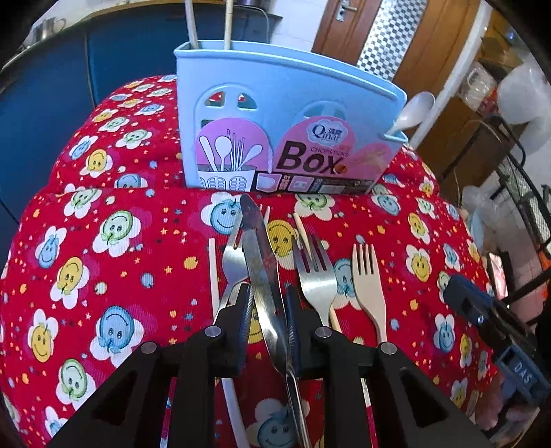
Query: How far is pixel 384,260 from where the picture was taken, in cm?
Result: 15.9 centimetres
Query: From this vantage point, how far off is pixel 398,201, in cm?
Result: 20.3 centimetres
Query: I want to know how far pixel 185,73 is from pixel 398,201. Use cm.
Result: 22.8 centimetres
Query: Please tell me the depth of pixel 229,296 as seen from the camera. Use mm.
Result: 120 millimetres
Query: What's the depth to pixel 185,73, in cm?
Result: 8.5 centimetres
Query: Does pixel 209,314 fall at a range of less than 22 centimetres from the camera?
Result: yes
